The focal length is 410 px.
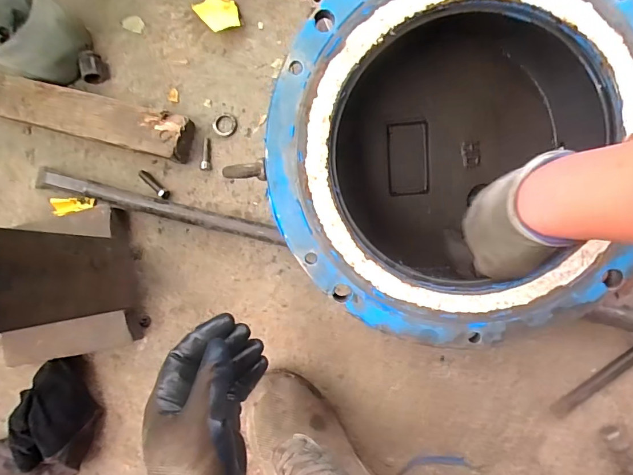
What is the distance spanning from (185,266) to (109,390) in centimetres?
22.2

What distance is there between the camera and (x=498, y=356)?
536 millimetres

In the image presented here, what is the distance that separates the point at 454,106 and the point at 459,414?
0.391 m

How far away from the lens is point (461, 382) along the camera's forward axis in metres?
0.539

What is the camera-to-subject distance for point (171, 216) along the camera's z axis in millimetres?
574

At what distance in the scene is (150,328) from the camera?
610 millimetres

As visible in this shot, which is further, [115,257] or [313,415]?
[115,257]

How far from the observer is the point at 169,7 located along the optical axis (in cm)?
62.4

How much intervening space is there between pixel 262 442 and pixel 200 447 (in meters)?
0.254

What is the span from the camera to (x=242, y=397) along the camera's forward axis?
405 mm

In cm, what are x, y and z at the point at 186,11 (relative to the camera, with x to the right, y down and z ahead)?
(-20.2, -35.0, 62.3)

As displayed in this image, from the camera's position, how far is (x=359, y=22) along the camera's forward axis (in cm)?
34.4

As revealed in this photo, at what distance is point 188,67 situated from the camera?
2.020ft

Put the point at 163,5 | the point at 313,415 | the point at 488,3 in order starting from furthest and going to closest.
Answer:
the point at 163,5 > the point at 313,415 > the point at 488,3

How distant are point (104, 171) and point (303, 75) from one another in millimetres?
412

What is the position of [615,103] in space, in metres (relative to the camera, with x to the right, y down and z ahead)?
(0.252, -0.113, 0.349)

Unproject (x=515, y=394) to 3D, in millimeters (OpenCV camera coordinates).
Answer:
(258, 204, 533)

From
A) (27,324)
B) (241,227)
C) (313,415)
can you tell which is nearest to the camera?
(27,324)

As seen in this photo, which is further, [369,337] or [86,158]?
[86,158]

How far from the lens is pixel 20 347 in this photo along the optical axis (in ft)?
1.864

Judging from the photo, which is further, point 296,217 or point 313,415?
point 313,415

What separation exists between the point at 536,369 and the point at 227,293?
1.402ft

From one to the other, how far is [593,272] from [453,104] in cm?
23.2
